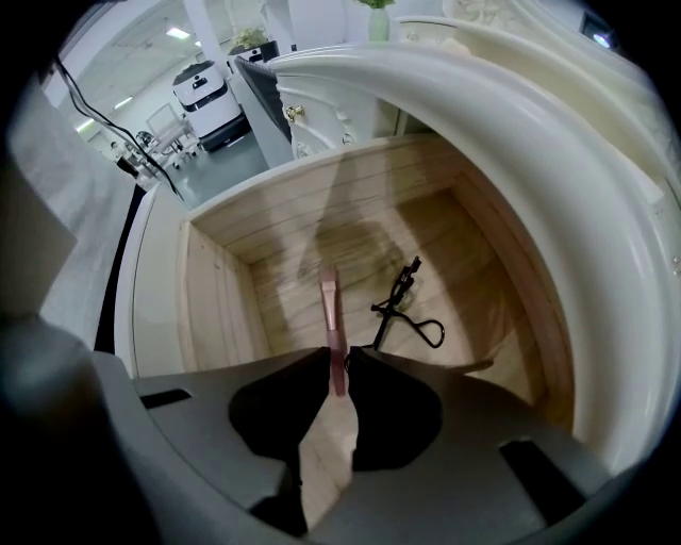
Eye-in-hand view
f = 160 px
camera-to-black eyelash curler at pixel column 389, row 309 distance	12.2 cm
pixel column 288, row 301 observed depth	13.3 cm
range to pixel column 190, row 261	7.1 cm
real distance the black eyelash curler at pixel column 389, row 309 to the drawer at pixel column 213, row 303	12.2 cm
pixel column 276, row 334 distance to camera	12.4 cm
